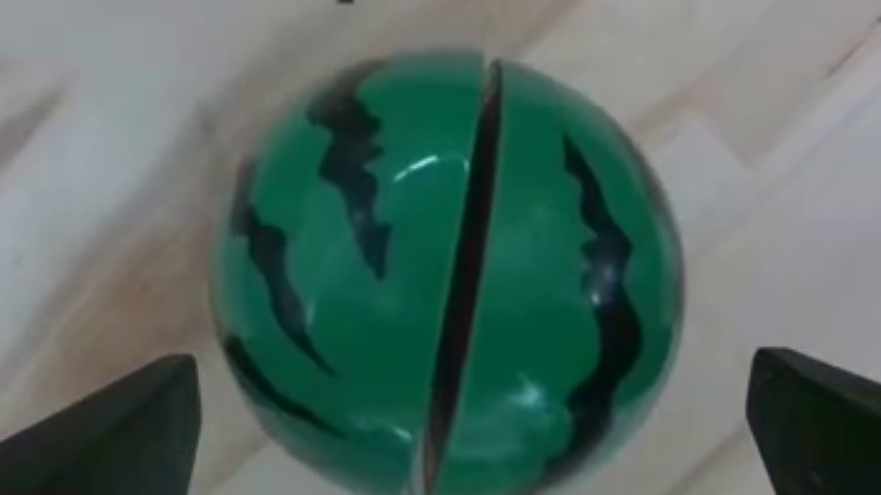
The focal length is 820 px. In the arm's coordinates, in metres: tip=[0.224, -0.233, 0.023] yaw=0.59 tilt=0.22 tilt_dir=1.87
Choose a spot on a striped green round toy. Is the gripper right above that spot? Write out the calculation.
Striped green round toy: at (450, 262)
Where the gripper would land: (475, 380)
Gap right in the image ≈ -0.006 m
Gap up in the image ≈ 0.020 m
Image right, in the arm's axes = (cos(yaw), sin(yaw)) = (cos(0.59), sin(0.59)) = (0.831, 0.556)
Image up, in the arm's axes = (-sin(yaw), cos(yaw)) = (-0.556, 0.831)
Move = gap right * image right + gap up * image up = -0.006 * (0.831, 0.556) + 0.020 * (-0.556, 0.831) = (-0.016, 0.013) m
New position = tip + move = (0.224, -0.233) + (-0.016, 0.013) = (0.208, -0.220) m
Length of the move = sqrt((-0.016)^2 + 0.013^2) = 0.021 m
Lined up (within 0.02 m)? 0.021 >= 0.02, so no
